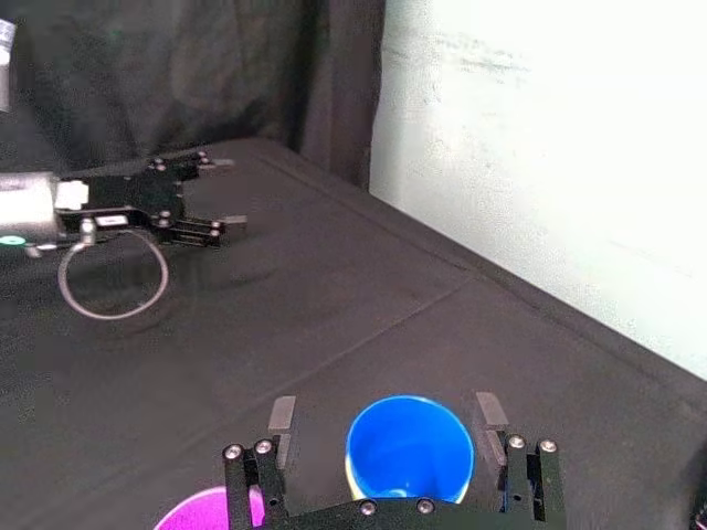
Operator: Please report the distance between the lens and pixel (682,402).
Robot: 35.6 cm, roughly.
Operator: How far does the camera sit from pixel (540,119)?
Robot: Close to 68.5 cm.
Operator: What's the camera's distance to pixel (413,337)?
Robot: 41.5 cm or so.
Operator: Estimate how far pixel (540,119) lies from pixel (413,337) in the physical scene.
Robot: About 47.0 cm, straight-line.
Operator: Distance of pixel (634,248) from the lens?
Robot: The depth is 63.3 cm.
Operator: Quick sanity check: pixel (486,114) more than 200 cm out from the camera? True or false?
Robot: false
